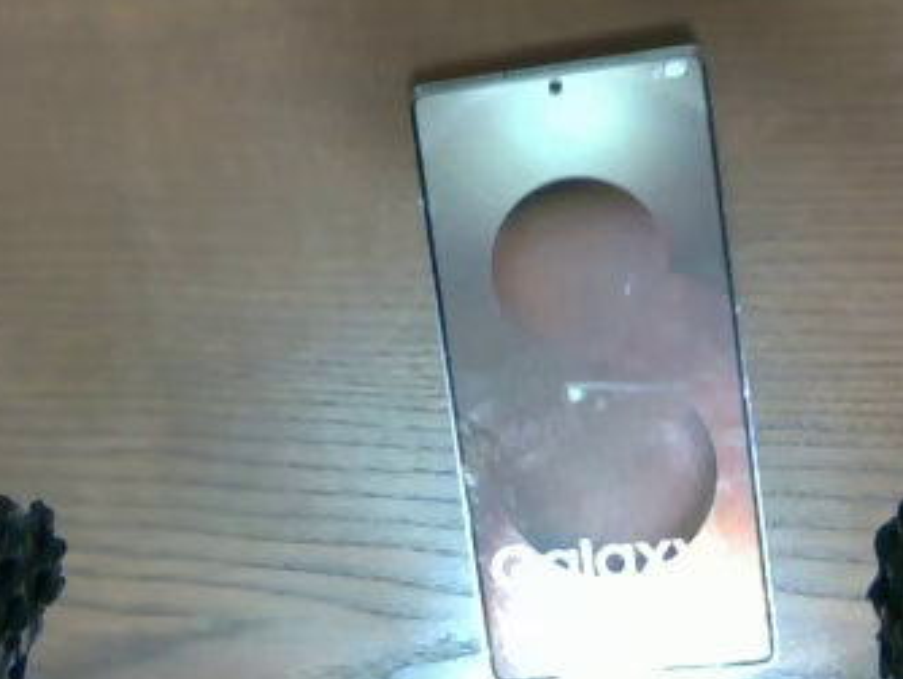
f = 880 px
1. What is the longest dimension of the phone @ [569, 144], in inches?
About 6.3 in
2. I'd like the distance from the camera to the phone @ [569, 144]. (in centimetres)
About 22.4 cm
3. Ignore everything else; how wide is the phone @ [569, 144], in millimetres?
About 75 mm
